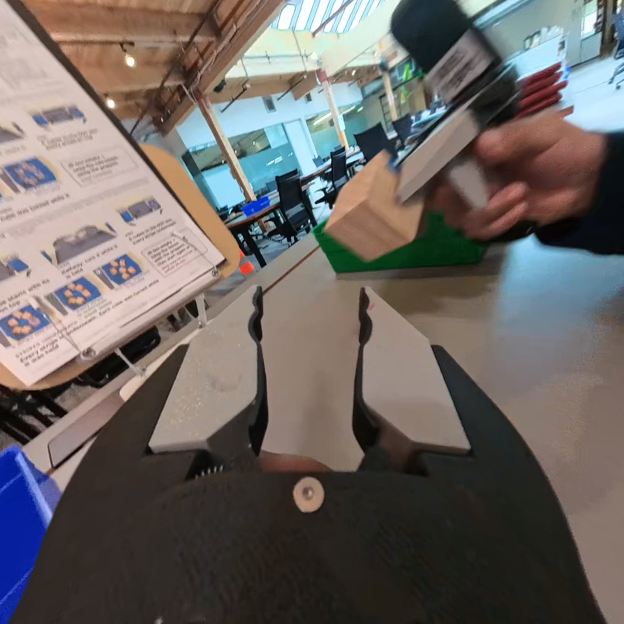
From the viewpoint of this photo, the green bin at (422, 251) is 16 inches away.
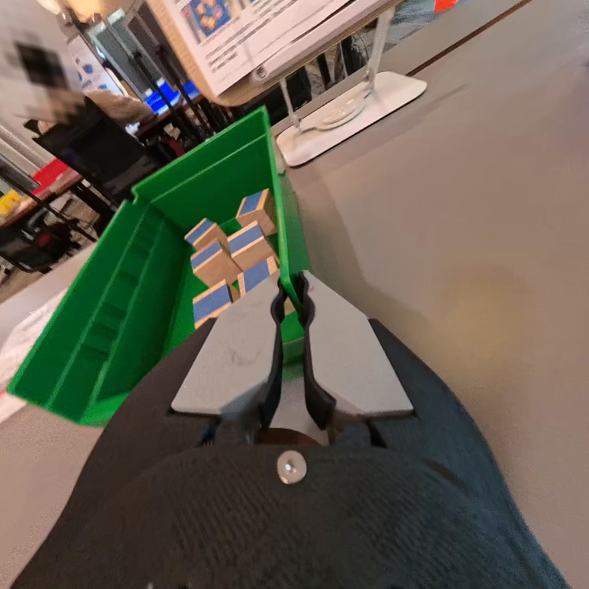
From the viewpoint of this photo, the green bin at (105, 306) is 9 inches away.
